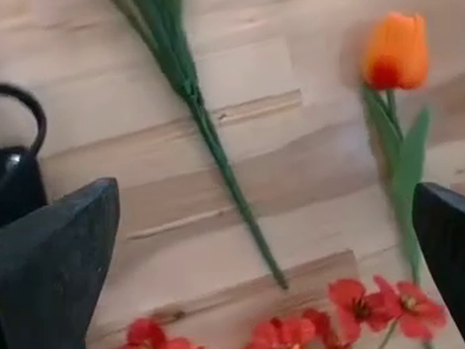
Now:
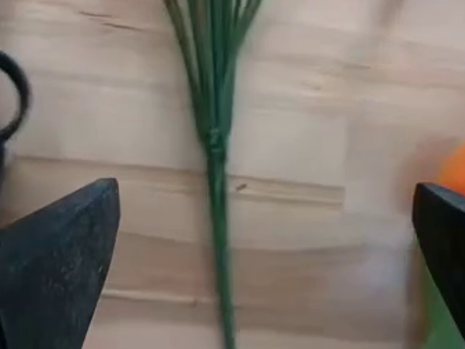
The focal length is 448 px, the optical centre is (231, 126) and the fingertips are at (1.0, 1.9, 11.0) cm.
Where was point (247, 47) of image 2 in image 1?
[187, 7]
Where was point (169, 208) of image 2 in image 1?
[173, 153]
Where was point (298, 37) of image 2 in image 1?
out of view
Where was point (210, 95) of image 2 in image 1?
[172, 56]
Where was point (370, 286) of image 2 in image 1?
[341, 154]
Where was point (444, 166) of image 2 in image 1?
[368, 45]
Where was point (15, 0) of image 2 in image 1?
out of view
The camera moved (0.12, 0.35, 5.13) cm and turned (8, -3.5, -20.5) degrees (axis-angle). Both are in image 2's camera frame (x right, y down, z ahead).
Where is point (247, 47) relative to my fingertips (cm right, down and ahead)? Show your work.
Same point in image 1: (187, 7)
Lens distortion: small
Without the rotation = (187, 7) rotated by (-8, 3.5, 20.5) degrees = (247, 68)
Disparity in y = 68 − 47 = 21 px
Pixels from centre = 68 − 126 = -58 px
Depth = (focal length × move down − pixels from centre × move ahead) ÷ disparity = (448 × 0.35 − (-58) × 5.13) ÷ 21 = (156.8 − (-297.54)) ÷ 21 = 454.34 ÷ 21 = 21.6 cm
Right of the camera = (x − centre x) × depth ÷ focal length = (247 − 231) × 21.6 ÷ 448 = 0.8 cm
Down from the camera = (y − centre y) × depth ÷ focal length = (47 − 126) × 21.6 ÷ 448 = -3.8 cm
From the fingertips = (right, down, depth) − fingertips = (0.8, -3.8, 21.6) − (1.0, 1.9, 11.0) = (-0.2, -5.7, 10.6) cm
Would the fingertips close on that exact spot? no
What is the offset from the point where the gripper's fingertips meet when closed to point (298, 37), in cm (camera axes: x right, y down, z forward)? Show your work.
Same point in image 1: out of view, so can't triangulate
Depth by eye ≈ 22.1 cm
Right of the camera = (x − centre x) × depth ÷ focal length = (298 − 231) × 22.1 ÷ 448 = 3.3 cm
Down from the camera = (y − centre y) × depth ÷ focal length = (37 − 126) × 22.1 ÷ 448 = -4.4 cm
From the fingertips = (right, down, depth) − fingertips = (3.3, -4.4, 22.1) − (1.0, 1.9, 11.0) = (2.3, -6.3, 11.1) cm
Would the fingertips close on that exact spot? no
